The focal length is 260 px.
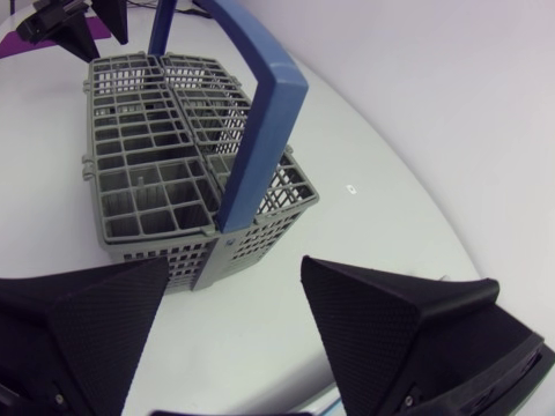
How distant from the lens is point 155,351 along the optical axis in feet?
0.601

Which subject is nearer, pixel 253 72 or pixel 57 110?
pixel 253 72

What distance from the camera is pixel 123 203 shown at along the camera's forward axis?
0.423 feet

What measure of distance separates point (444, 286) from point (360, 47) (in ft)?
2.378

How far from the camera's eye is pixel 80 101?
301 millimetres

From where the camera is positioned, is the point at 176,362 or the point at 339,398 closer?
the point at 176,362

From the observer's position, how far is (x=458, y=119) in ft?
1.525

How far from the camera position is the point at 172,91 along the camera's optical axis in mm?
198

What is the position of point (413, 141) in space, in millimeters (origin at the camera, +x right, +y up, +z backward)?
(340, 156, -572)

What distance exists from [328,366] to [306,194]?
0.186m

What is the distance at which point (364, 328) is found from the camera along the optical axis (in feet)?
0.219

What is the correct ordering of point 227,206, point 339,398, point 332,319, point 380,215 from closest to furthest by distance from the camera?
point 332,319
point 227,206
point 339,398
point 380,215

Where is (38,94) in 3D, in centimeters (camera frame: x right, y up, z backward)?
(-39.1, 19.0, -27.0)

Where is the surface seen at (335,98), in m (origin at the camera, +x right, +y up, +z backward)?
(0.163, 0.287, -0.650)

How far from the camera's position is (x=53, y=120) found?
10.23 inches

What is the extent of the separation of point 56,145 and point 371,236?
1.526 feet

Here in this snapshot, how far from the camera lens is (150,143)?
16.3 centimetres

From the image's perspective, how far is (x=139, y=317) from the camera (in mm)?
76

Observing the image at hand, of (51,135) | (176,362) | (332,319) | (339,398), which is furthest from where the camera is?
(51,135)

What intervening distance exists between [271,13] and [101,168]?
953mm

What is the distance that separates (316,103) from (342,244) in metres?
0.374

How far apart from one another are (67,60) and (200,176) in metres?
0.504

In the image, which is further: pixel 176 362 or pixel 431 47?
pixel 431 47
